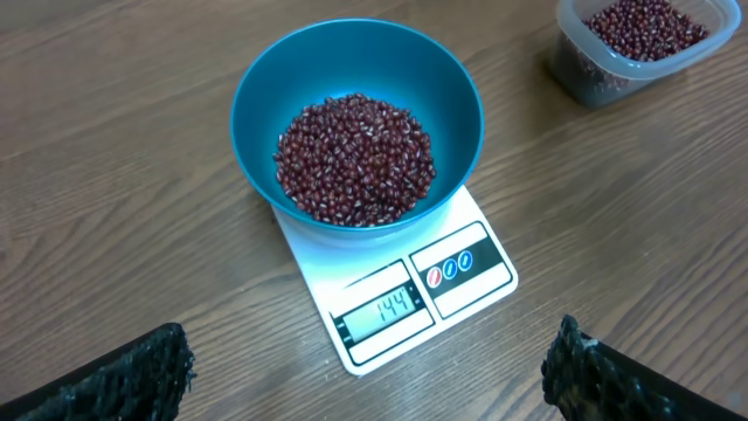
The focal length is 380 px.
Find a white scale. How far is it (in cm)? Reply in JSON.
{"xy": [399, 284], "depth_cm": 28.9}
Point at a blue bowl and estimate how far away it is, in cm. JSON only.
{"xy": [346, 56], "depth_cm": 30.1}
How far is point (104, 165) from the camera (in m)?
0.340
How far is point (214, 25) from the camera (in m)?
0.411
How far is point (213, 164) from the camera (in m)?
0.345
